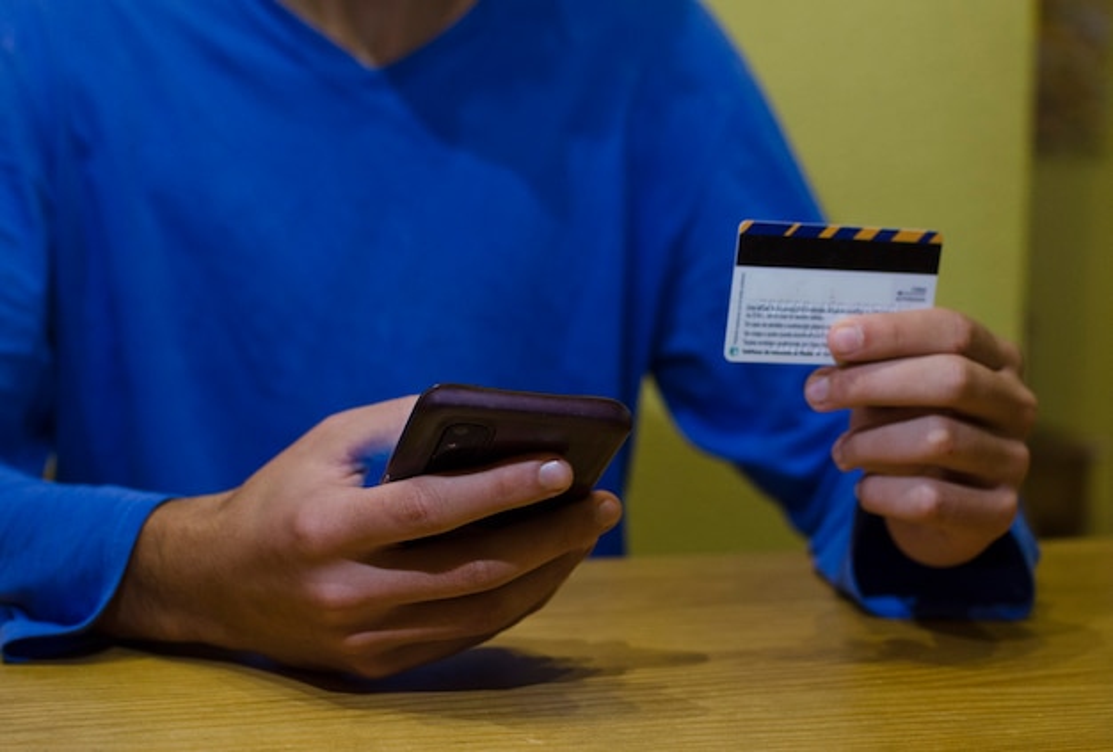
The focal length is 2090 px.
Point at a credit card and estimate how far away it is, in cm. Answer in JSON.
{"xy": [820, 285], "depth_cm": 84.6}
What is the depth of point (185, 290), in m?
1.059
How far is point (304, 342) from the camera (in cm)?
106.1
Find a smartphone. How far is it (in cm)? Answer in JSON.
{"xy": [509, 432], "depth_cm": 74.3}
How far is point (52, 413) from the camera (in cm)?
108.1
